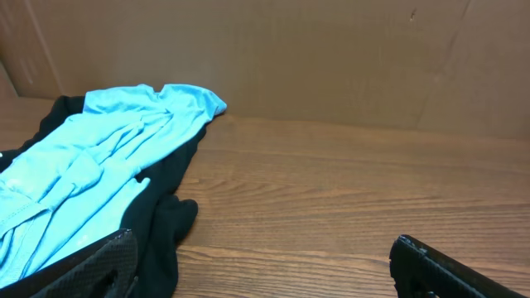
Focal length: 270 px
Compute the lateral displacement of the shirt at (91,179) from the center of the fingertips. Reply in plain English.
Roughly 7.9 inches to the left for the shirt at (91,179).
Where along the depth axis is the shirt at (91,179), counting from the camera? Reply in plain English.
I'd say 12.1 inches.
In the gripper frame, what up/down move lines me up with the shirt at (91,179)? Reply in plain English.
For the arm to point straight at the shirt at (91,179), its up/down shift in the gripper's own frame is 3.7 inches down.
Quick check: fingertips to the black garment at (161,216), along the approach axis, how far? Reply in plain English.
About 6.0 inches.
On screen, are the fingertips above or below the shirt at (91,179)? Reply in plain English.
The fingertips appear below the shirt at (91,179) in the photo.
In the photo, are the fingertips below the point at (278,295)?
No.
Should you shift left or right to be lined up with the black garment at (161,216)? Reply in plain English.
The answer is left.
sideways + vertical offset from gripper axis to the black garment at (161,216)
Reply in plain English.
To center the black garment at (161,216) on the tool axis, the gripper moves 4.3 inches to the left and 4.6 inches down.
